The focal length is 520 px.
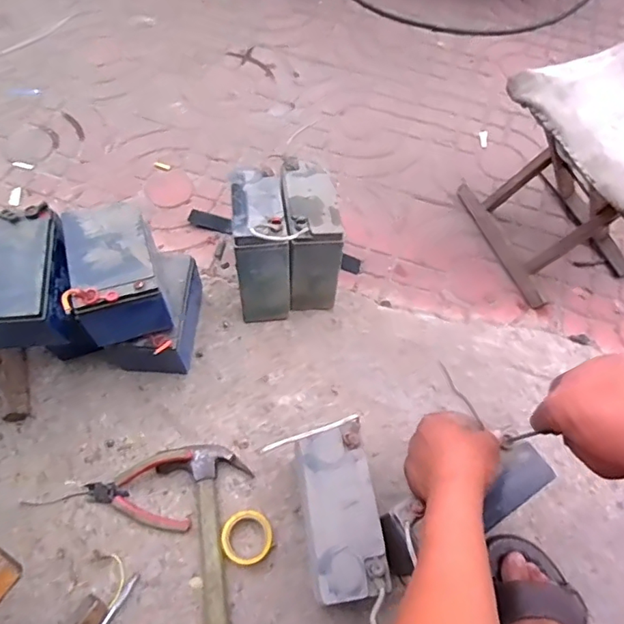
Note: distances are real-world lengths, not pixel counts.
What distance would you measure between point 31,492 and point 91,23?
40.02 inches

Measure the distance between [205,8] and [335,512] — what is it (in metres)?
1.180

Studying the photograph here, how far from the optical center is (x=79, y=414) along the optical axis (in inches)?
28.52

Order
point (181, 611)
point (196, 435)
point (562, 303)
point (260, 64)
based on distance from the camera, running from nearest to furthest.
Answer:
point (181, 611) < point (196, 435) < point (562, 303) < point (260, 64)

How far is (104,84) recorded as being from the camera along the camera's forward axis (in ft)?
3.591

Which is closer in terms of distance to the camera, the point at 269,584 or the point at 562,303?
the point at 269,584

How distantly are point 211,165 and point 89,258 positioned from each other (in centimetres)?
45.9

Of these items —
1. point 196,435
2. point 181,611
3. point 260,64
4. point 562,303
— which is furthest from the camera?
point 260,64

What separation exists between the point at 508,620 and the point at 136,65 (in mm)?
1200

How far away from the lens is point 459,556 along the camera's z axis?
0.376 meters

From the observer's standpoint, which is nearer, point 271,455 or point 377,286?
point 271,455

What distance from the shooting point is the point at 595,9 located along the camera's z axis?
1.278 metres

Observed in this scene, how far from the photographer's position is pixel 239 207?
2.397ft

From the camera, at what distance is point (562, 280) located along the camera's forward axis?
920 mm

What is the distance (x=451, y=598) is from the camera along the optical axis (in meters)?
0.344

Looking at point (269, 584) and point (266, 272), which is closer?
point (269, 584)

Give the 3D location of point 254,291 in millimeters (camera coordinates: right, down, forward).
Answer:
(-83, -29, 754)

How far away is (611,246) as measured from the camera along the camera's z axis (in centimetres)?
92.1

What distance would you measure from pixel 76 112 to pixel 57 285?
58.8cm

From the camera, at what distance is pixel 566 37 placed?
1.207m

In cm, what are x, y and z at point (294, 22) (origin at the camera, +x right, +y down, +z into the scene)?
(-4.1, -68.1, 121.1)

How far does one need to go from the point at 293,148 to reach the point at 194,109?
0.235 m

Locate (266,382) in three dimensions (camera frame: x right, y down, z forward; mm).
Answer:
(-67, 105, 765)
